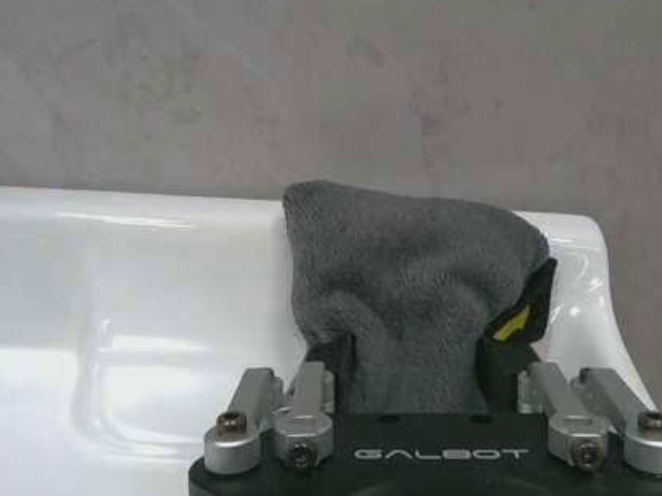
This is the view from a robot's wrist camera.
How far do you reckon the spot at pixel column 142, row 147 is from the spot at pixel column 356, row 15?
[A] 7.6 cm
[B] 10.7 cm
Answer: [B]
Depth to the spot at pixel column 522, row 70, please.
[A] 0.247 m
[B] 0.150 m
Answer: [A]
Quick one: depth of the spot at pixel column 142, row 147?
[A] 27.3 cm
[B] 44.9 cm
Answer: [A]
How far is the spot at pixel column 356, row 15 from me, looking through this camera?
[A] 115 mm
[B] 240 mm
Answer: [B]
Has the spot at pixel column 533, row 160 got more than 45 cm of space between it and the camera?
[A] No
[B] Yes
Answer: [A]
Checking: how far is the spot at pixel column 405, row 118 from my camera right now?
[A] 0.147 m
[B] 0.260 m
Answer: [B]
